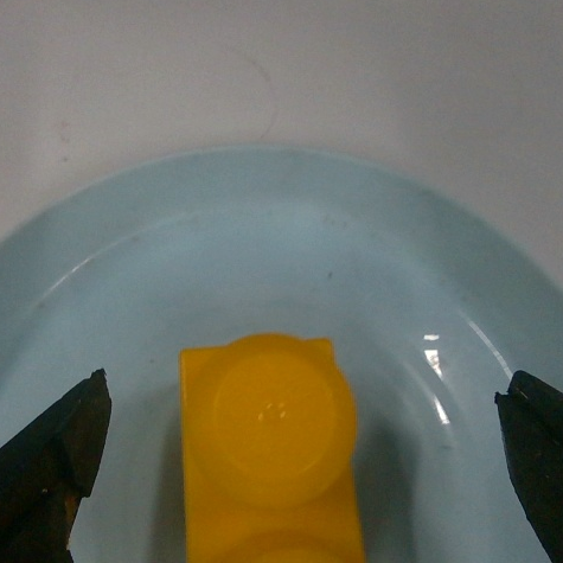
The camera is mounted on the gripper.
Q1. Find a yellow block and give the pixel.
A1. <269, 450>

